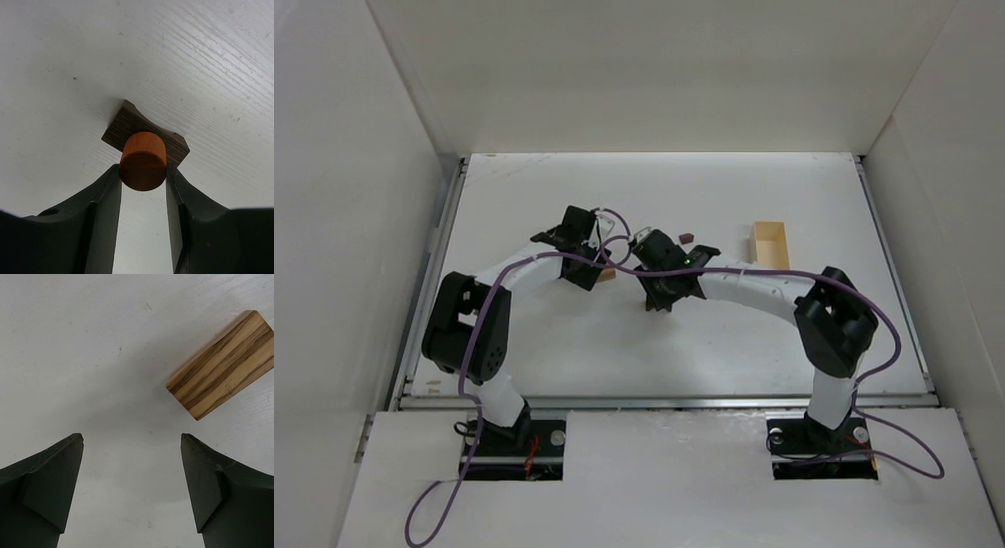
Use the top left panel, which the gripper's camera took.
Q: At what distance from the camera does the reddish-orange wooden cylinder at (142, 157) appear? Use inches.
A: about 5.2 in
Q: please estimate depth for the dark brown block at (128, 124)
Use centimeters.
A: about 15.7 cm
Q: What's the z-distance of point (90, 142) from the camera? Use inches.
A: about 7.6 in
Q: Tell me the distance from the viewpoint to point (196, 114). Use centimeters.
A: about 18.3 cm
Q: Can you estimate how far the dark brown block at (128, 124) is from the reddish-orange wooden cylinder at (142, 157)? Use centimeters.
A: about 3.4 cm
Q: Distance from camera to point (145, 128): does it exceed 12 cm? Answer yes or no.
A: yes
